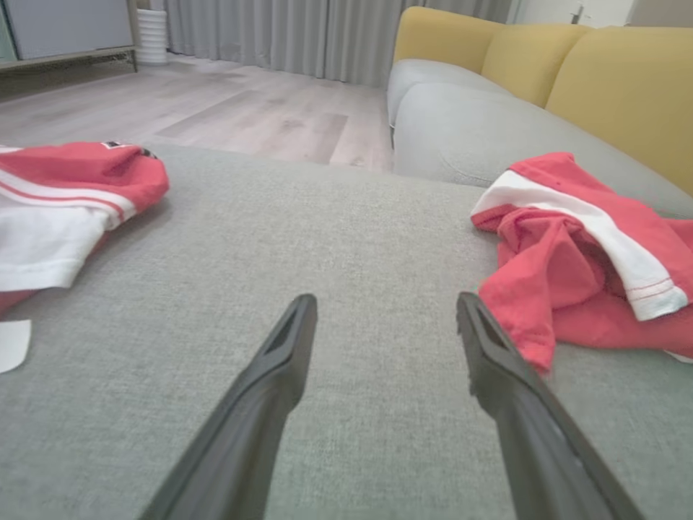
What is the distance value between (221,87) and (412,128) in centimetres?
192.6

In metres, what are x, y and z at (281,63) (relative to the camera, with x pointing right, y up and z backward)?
(-0.593, 1.824, -3.410)

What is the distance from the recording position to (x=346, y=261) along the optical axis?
0.24 m

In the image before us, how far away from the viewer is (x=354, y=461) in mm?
138

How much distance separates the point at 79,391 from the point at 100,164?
0.513 feet

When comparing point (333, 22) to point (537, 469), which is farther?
point (333, 22)

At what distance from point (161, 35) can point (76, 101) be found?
131.4 centimetres

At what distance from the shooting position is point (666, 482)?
0.433ft

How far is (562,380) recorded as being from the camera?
17.0 centimetres

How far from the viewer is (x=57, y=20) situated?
1.85m

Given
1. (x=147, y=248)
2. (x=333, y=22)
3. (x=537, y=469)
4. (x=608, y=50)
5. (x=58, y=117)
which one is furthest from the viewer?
(x=333, y=22)

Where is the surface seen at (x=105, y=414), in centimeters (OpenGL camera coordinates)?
(-9.8, -6.3, -14.9)

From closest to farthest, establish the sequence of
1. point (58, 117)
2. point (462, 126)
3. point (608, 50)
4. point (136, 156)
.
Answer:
1. point (136, 156)
2. point (462, 126)
3. point (608, 50)
4. point (58, 117)

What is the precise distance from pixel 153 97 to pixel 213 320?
7.418 feet

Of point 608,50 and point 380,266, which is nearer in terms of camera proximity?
point 380,266

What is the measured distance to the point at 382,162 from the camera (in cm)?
159.3

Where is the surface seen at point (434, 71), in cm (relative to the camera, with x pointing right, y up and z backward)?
(45.3, 96.4, -179.1)

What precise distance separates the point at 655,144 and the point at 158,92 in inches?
93.36

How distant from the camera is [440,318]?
20.0cm

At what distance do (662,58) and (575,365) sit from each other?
1121 millimetres

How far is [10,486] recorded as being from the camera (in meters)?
0.13

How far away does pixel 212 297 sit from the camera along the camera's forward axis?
20.4cm

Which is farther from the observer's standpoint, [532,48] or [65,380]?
[532,48]
